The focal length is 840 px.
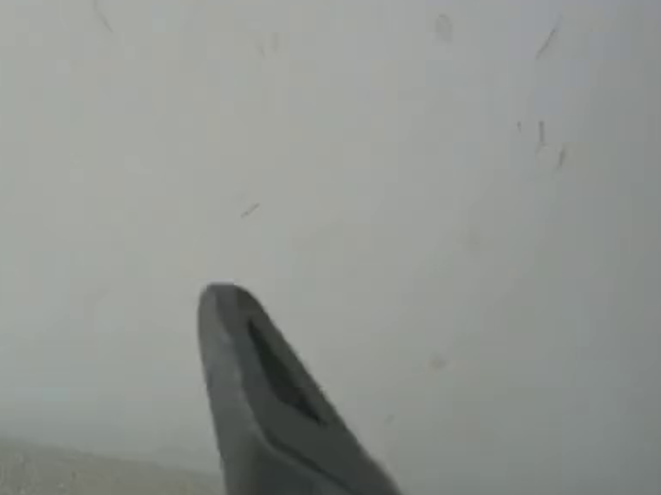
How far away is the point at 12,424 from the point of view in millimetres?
574

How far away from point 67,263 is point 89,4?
6.66 inches

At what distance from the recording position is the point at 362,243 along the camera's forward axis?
58.4 centimetres

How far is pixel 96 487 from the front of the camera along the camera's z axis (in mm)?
435

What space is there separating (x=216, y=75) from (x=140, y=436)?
25.9cm

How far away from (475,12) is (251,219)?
0.594 feet

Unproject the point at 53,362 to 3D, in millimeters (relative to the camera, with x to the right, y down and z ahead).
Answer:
(-184, 81, 564)

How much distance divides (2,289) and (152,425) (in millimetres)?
146

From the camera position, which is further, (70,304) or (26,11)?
(70,304)

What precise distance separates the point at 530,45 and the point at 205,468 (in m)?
0.35

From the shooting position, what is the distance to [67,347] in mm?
563

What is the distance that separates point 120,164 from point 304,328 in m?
0.17

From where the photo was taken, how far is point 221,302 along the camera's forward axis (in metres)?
0.10

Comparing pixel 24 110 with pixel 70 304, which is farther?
pixel 70 304

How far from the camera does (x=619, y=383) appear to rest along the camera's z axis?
26.27 inches

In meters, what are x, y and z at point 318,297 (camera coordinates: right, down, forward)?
(-0.009, 0.034, 0.591)

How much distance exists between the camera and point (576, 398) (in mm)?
664

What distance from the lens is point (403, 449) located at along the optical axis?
2.132ft

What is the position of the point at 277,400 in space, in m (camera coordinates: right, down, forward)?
(-0.005, 0.016, 0.090)

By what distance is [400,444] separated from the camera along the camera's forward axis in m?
0.65
